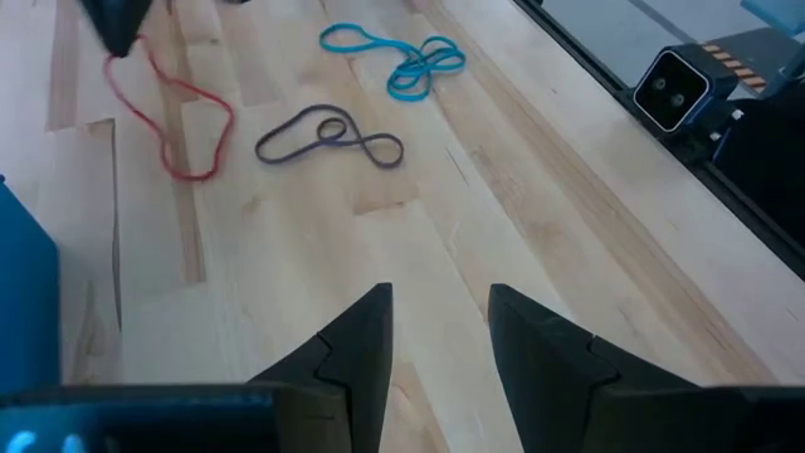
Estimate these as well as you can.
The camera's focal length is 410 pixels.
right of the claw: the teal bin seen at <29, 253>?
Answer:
No.
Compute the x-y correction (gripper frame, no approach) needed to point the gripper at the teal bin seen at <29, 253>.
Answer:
Left by 19.4 centimetres / down by 2.2 centimetres.
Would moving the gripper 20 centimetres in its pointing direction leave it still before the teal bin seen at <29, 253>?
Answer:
No.
